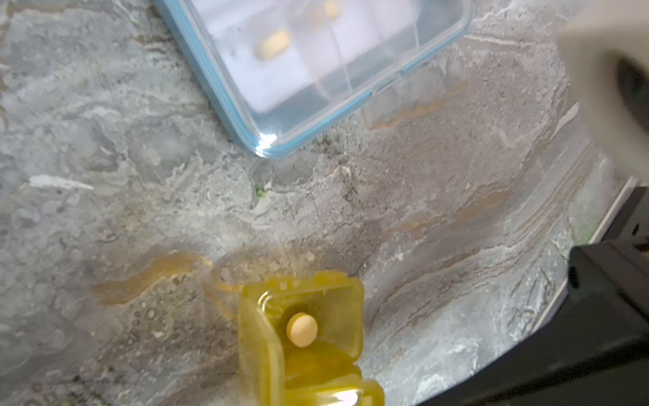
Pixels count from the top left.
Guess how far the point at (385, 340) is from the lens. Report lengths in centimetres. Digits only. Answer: 15.2
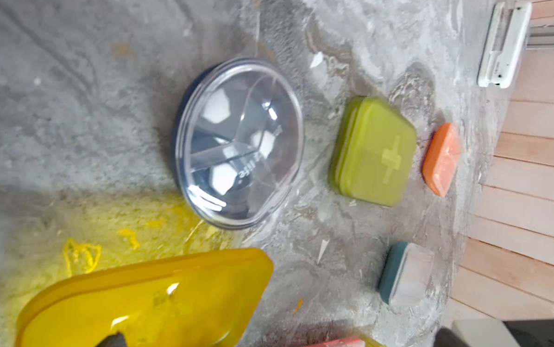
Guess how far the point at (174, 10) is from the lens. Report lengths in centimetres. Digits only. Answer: 12.4
